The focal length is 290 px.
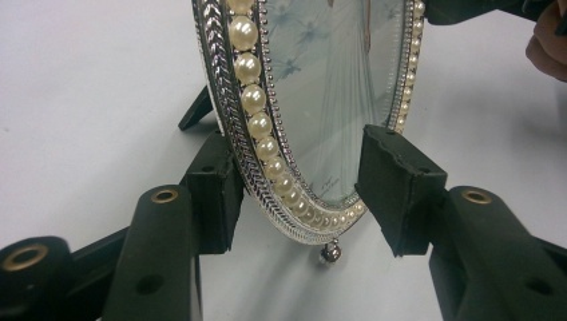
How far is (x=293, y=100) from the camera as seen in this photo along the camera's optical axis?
0.10 m

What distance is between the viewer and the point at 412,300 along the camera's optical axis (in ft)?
0.46

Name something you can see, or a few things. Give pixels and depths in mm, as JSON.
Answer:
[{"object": "dark back stand", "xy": [195, 109], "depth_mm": 182}]

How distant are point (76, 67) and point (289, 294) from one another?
0.731ft

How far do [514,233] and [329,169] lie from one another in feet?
0.22

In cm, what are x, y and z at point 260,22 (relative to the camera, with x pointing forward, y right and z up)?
(7.7, -0.6, 3.7)

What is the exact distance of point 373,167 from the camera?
0.298 feet

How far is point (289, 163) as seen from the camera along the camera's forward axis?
0.09m

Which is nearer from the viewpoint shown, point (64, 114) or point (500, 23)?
point (64, 114)

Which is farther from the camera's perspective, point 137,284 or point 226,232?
point 226,232

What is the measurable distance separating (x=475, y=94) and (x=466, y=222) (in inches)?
9.84

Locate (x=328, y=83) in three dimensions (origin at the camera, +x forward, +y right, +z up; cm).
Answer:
(11.1, 1.7, 3.0)

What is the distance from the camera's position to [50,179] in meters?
0.16

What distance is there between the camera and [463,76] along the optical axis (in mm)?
279

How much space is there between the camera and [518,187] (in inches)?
7.71

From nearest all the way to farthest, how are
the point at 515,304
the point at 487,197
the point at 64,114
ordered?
the point at 515,304 < the point at 487,197 < the point at 64,114

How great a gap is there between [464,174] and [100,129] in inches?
9.53

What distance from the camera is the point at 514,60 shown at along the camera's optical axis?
0.31 meters
